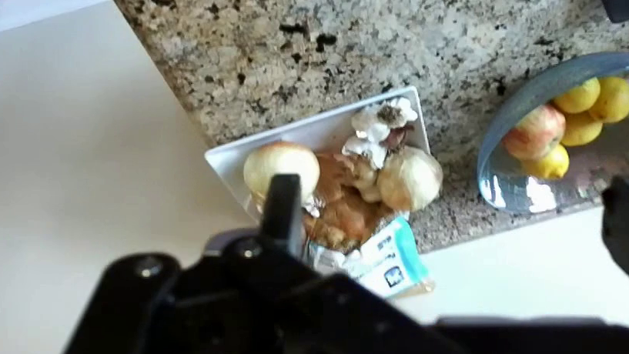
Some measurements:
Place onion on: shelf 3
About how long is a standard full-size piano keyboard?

About 1.2 metres

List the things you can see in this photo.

There is a white tray of onions and garlic, a blue and white packet, a bowl of fruit, a speckled countertop and part of a dark gripper.

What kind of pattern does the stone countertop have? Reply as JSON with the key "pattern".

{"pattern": "speckled"}

Camera distance of the granite counter @ (349, 9), in cm? A rough figure will do. Spell it out.

Fifty-nine centimetres

Guess how far the spot at pixel (195, 349) is from the lens. [cm] A rough figure will do. Spell it out.

Twelve centimetres

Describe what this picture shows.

A dark gripper is held above a white tray of onions and garlic on a stone counter, with a bowl of yellow and red fruit off to the right.

How far off is the spot at pixel (316, 278) from whoever took this picture, in cm? A rough figure will do. Spell it out.

Ten centimetres

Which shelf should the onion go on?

The onion should go on shelf 3.

